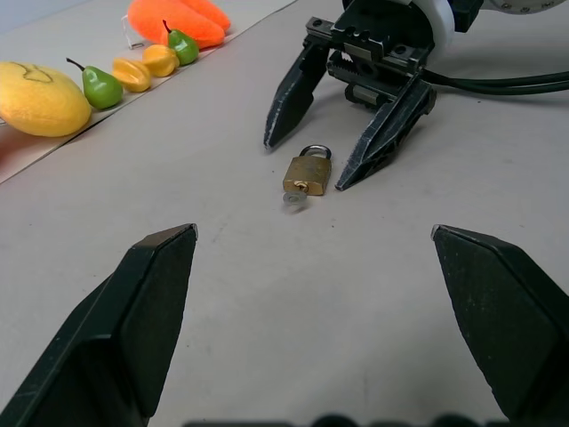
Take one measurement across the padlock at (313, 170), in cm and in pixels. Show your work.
Actual size ≈ 2.3 cm
Edge pixels: (289, 167), (329, 172)
Size in the image = √((329 − 289)² + (172 − 167)²) = 40 px
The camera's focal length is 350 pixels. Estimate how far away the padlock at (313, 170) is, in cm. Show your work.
Depth = focal length × actual size / size in the image = 350 × 2.3 / 40 = 20.1 cm
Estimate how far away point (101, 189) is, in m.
0.228
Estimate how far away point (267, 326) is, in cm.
14.2
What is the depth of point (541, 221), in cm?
16.4
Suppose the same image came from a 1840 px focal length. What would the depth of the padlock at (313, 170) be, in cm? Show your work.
Depth = focal length × actual size / size in the image = 1840 × 2.3 / 40 = 105.8 cm
